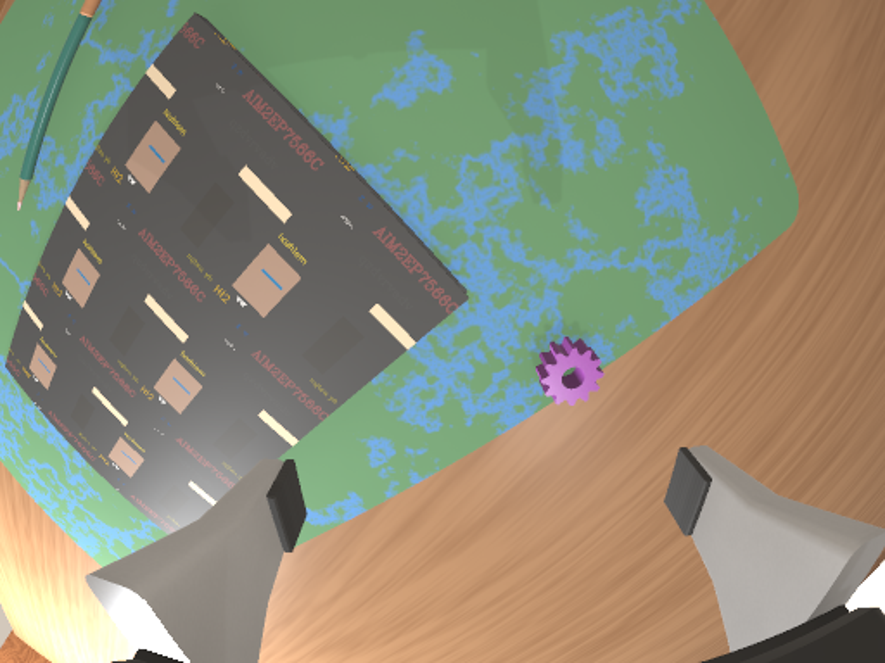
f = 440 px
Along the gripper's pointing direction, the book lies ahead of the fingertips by 75 millimetres.
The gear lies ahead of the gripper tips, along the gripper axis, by 83 millimetres.
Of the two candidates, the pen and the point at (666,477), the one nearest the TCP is the point at (666,477).
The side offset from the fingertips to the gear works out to 43 millimetres to the right.
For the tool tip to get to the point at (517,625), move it 42 millimetres to the right, 219 millimetres down and 103 millimetres forward.
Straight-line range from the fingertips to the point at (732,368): 164 millimetres.
